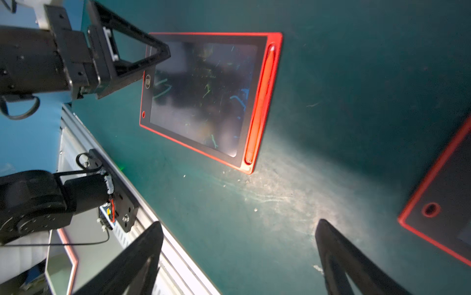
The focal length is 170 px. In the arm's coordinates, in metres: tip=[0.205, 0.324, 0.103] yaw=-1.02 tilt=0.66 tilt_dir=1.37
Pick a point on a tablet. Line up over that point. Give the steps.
Tablet: pixel (204, 96)
Spot straight below the gripper: (284, 189)
Error right in the picture: about -0.107 m
Error up in the picture: about 0.100 m
Picture right, in the arm's axes = (cos(yaw), sin(yaw)) = (cos(-1.02), sin(-1.02)) = (0.523, -0.852)
Picture up, in the arm's axes = (-sin(yaw), cos(yaw)) = (0.852, 0.523)
Move = error right * picture right + error up * picture up = -0.107 * (0.523, -0.852) + 0.100 * (0.852, 0.523) = (0.029, 0.143) m
Target = tip + move = (0.205, 0.324) + (0.029, 0.143) = (0.234, 0.467) m
Length of the move = sqrt(0.029^2 + 0.143^2) = 0.146 m
Already lined up (within 0.02 m)? 0.146 >= 0.02, so no
